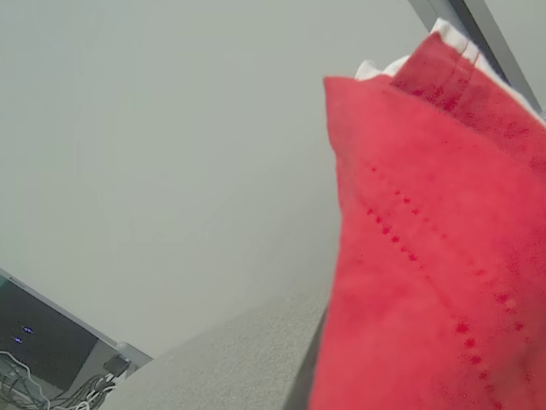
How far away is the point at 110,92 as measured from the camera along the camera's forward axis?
75.9 cm

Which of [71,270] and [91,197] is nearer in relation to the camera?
[91,197]

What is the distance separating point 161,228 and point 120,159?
0.480 feet

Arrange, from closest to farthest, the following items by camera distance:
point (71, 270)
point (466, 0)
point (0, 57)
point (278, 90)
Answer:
point (466, 0), point (278, 90), point (0, 57), point (71, 270)

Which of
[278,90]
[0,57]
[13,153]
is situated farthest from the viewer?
[13,153]

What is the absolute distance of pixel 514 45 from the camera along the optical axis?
0.530 meters

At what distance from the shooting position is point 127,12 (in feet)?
2.207

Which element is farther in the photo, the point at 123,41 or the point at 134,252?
the point at 134,252

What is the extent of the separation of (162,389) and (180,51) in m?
0.440

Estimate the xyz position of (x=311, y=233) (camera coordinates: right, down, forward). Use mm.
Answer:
(66, 50, 808)

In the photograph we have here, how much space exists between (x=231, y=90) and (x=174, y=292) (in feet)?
1.645

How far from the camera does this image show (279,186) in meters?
0.767

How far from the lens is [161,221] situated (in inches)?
35.36

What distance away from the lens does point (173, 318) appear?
108.1cm

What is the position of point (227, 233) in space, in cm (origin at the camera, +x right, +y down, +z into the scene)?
(-8.1, 5.3, 86.8)

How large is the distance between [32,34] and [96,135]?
0.528 feet

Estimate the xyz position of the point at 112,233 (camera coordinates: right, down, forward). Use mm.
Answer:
(-303, 57, 957)

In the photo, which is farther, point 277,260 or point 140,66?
point 277,260

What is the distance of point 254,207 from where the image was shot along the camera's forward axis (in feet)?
2.661

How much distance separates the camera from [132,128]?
2.587ft

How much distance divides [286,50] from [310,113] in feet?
0.291

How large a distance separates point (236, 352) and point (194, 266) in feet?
1.743

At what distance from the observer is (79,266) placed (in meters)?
1.054
